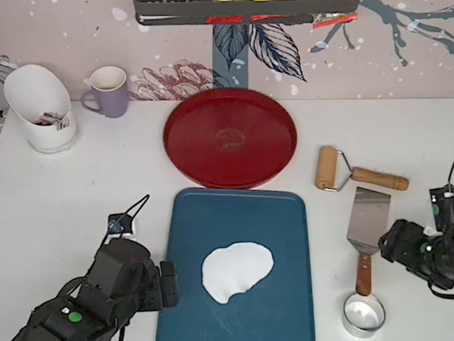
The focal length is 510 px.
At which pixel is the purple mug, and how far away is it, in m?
(108, 94), 1.164 m
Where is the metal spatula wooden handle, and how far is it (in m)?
(362, 282), 0.857 m
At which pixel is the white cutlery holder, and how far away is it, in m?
(39, 94), 1.099 m
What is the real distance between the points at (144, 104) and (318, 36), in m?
0.441
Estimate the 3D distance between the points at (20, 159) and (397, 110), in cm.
89.2
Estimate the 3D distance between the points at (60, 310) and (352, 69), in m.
0.892
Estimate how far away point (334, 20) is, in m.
0.909
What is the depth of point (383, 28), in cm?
114.9
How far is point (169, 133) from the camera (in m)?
1.192
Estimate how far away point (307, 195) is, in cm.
108.2
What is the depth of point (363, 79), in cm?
125.2
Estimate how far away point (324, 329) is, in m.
0.897
